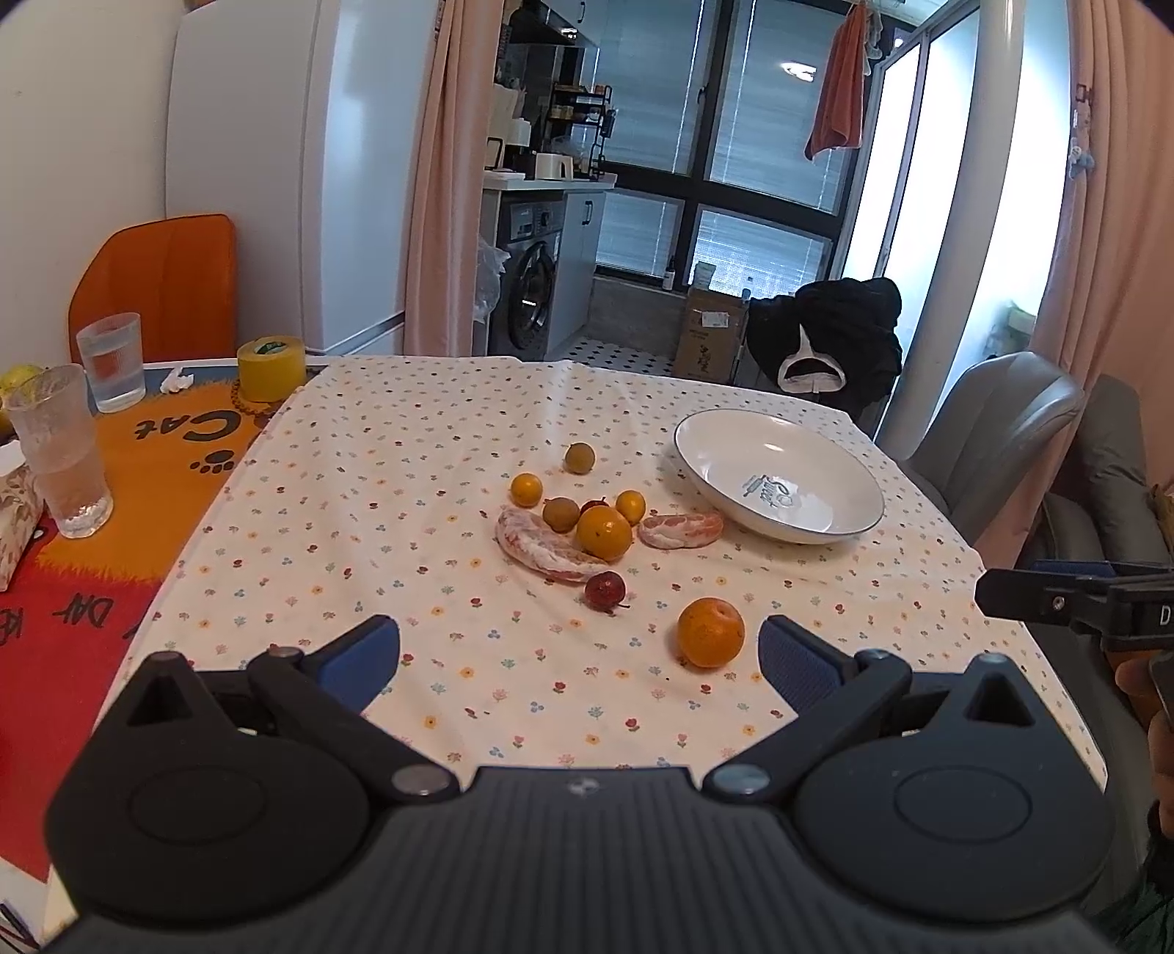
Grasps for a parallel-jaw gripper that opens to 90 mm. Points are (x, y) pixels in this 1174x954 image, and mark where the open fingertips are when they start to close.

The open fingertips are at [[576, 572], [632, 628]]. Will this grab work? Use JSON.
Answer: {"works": false, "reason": "blocked"}

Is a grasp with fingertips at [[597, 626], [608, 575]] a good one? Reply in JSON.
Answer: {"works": true}

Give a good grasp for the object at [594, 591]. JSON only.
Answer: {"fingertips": [[558, 601], [646, 597]]}

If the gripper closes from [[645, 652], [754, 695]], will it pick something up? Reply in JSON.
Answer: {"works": false, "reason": "slips"}

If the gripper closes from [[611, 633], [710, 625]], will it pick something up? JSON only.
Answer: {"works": false, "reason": "finger_hits_object"}

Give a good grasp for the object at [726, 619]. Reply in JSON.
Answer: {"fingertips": [[660, 624], [751, 664]]}

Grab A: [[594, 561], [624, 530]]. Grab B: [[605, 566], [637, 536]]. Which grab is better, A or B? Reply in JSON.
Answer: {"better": "A", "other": "slips"}

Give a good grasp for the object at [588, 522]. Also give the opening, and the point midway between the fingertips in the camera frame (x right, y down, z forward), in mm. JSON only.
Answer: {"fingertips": [[568, 517], [640, 567]], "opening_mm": 68, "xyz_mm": [15, 35, 383]}

